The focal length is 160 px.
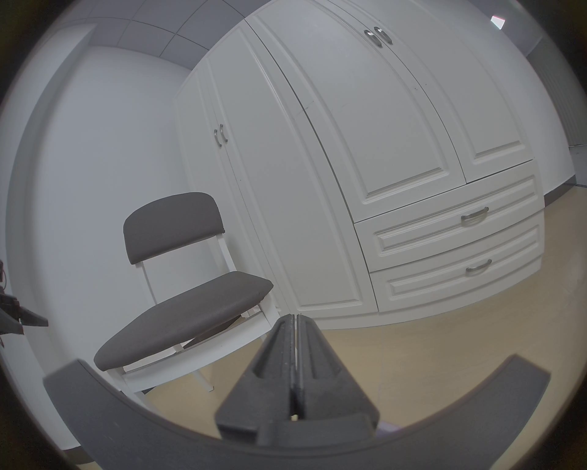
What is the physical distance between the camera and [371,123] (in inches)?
15.87

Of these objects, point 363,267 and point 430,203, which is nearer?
point 430,203

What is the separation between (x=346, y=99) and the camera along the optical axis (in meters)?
0.410

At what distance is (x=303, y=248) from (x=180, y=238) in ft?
1.531

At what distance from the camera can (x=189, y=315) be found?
8.59 inches

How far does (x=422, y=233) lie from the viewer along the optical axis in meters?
0.410

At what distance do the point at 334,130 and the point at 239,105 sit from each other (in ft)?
1.551

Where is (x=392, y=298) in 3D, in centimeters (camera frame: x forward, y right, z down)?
(50.2, 36.8, 23.0)

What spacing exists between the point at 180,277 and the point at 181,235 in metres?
0.537

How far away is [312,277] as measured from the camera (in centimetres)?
62.7

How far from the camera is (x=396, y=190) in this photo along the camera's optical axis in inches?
16.71

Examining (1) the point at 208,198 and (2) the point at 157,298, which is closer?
(1) the point at 208,198

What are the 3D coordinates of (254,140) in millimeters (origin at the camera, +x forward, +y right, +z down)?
(593, -162, -397)

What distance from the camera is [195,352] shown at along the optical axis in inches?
7.91

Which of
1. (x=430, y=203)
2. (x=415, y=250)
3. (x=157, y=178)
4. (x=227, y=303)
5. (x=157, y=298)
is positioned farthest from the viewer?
(x=157, y=178)

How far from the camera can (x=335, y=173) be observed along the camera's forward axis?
495mm

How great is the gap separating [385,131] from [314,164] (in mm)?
258

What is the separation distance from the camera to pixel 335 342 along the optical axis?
1.889 ft

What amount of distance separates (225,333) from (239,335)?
0.079 feet

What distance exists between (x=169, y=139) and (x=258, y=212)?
115.7cm

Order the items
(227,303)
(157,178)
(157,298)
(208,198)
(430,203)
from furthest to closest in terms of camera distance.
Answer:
1. (157,178)
2. (157,298)
3. (208,198)
4. (430,203)
5. (227,303)

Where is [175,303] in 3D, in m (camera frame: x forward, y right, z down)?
(0.333, -0.306, 0.177)
